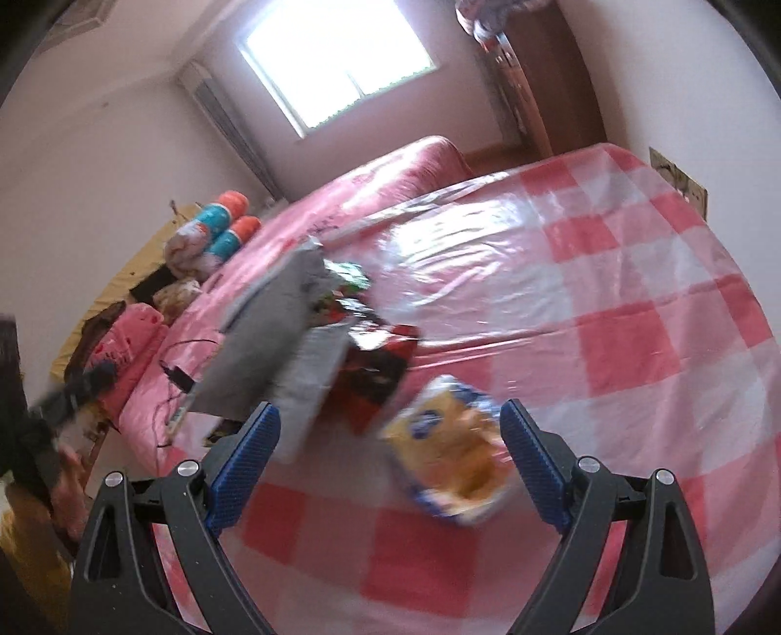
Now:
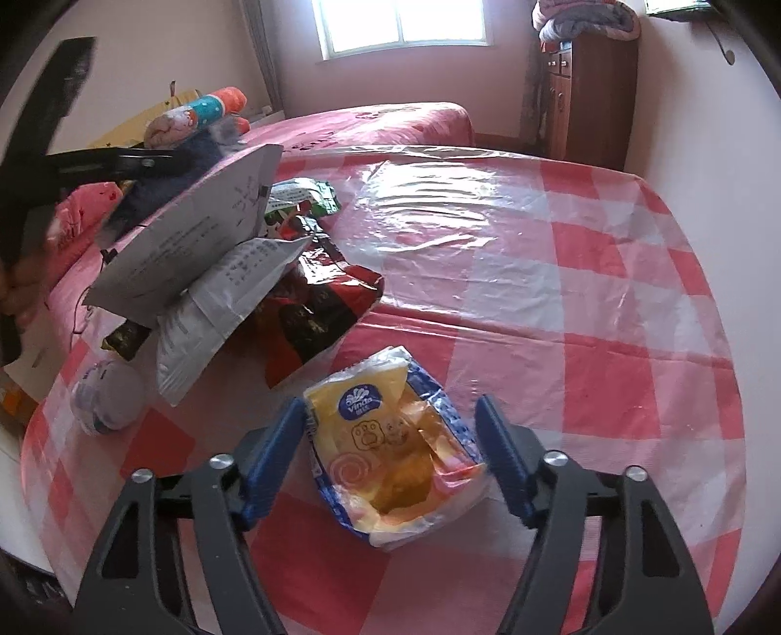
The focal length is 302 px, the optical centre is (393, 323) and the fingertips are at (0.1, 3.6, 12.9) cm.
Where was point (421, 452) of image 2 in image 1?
[478, 444]
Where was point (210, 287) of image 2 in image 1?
[294, 374]
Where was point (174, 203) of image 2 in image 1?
[243, 318]
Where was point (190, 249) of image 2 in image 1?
[263, 349]
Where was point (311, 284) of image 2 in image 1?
[367, 350]
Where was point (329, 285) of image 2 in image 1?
[384, 346]
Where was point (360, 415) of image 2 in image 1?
[429, 433]
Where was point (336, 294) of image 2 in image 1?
[389, 352]
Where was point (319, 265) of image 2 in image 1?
[369, 334]
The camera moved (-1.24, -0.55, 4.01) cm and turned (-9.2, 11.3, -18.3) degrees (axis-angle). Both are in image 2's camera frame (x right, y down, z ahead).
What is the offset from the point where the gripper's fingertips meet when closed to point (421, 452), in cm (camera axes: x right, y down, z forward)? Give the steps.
In image 1: (478, 444)
Lens distortion: too large to triangulate
Depth by eye ≈ 10.2 cm
Right of the camera ≈ 1.0 cm
Down from the camera ≈ 4.7 cm
Offset = (right, down, depth) − fingertips = (1.0, 4.7, 10.2) − (0.1, 3.6, 12.9) = (0.9, 1.1, -2.7) cm
If I closed now, would that point be between the fingertips? maybe
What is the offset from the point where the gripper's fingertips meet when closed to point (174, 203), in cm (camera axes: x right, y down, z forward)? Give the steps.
In image 1: (243, 318)
Lens distortion: too large to triangulate
Depth by eye ≈ 11.8 cm
Right of the camera ≈ -11.5 cm
Down from the camera ≈ -6.3 cm
Offset = (right, down, depth) − fingertips = (-11.5, -6.3, 11.8) − (0.1, 3.6, 12.9) = (-11.6, -9.9, -1.1) cm
If I closed now, would that point be between the fingertips? no
